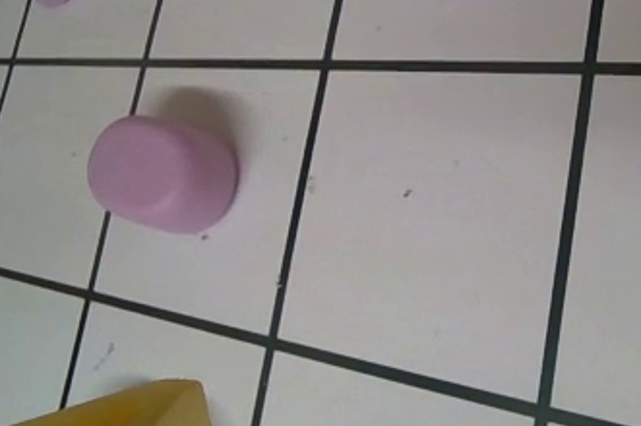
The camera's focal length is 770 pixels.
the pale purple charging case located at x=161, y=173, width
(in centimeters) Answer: 3.9 centimeters.
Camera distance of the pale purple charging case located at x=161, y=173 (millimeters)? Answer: 272 millimeters.
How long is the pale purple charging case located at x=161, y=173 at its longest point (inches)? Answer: 2.3 inches.
